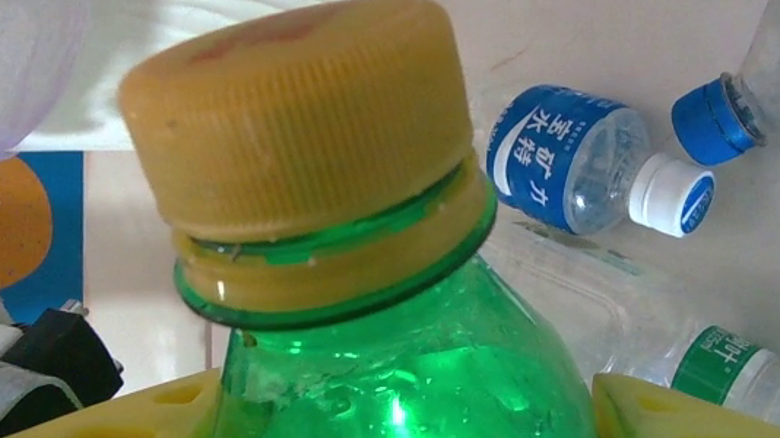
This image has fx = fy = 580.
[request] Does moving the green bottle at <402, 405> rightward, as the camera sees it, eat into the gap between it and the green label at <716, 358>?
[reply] yes
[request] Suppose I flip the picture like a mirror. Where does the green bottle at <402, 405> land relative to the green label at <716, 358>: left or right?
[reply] right
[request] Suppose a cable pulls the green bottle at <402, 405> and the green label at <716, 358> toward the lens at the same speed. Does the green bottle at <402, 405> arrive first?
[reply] yes
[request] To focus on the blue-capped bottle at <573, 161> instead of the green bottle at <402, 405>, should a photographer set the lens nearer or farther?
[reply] farther
